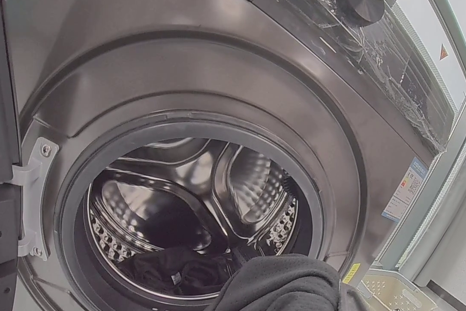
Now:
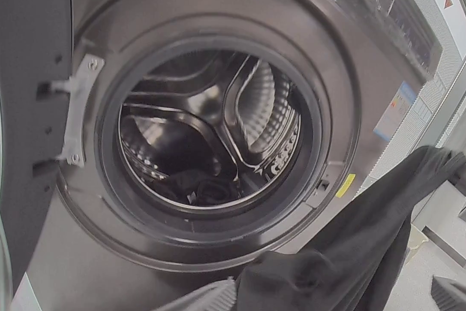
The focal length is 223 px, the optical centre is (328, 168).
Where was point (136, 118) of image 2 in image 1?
[118, 183]
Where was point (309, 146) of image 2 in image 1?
[308, 238]
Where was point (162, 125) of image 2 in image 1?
[147, 191]
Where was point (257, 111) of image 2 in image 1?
[251, 179]
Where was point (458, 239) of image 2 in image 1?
[464, 290]
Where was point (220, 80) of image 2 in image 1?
[210, 148]
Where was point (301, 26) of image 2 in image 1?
[298, 104]
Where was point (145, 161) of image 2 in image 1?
[130, 227]
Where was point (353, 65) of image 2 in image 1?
[359, 146]
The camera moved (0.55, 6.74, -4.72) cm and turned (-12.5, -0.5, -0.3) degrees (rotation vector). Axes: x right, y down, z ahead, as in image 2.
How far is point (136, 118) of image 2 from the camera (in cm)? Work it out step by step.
Match in image 1: (118, 183)
Lens distortion: too large to triangulate
Depth by eye: about 41.8 cm
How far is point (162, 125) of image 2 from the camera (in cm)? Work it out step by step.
Match in image 1: (147, 191)
Lens distortion: too large to triangulate
Depth by eye: about 46.2 cm
